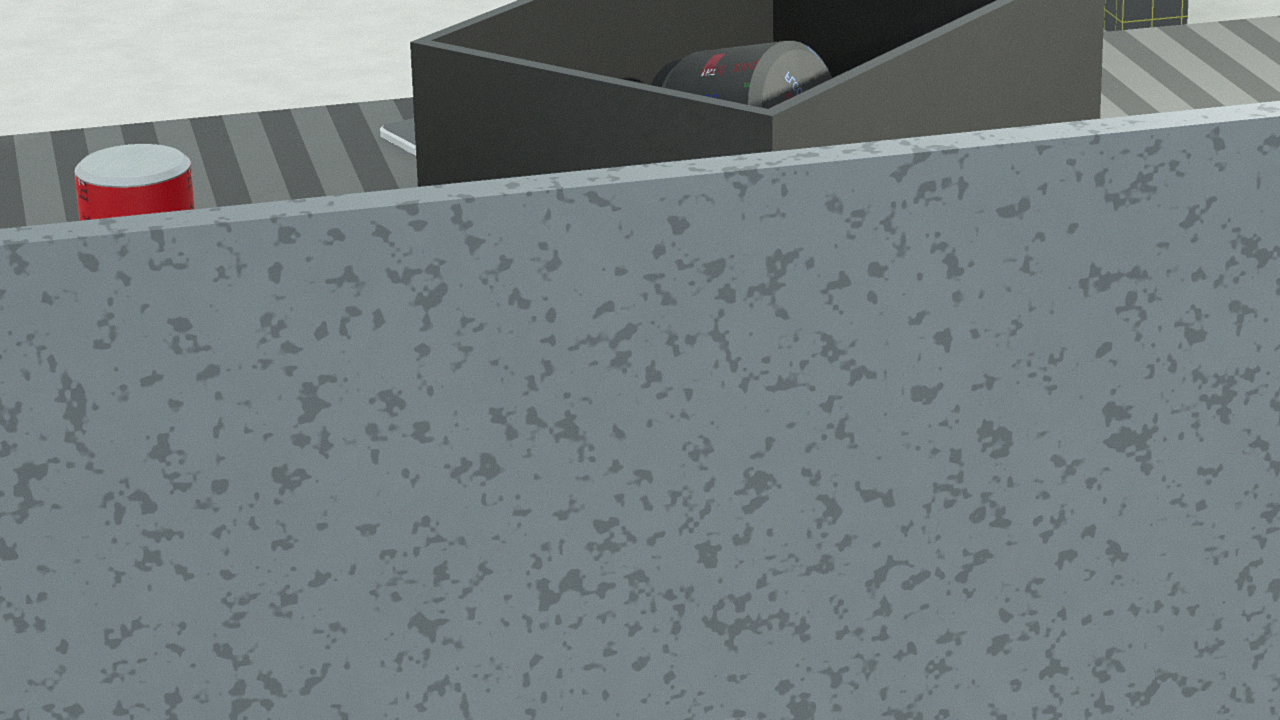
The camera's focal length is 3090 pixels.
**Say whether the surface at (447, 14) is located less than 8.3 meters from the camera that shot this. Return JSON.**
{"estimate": true}

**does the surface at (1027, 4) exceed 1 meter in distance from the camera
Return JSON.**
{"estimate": true}

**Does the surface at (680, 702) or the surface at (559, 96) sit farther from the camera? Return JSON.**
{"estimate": "surface at (559, 96)"}

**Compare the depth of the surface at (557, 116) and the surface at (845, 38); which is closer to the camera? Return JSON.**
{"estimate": "surface at (557, 116)"}

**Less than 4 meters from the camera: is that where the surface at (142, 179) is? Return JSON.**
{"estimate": true}

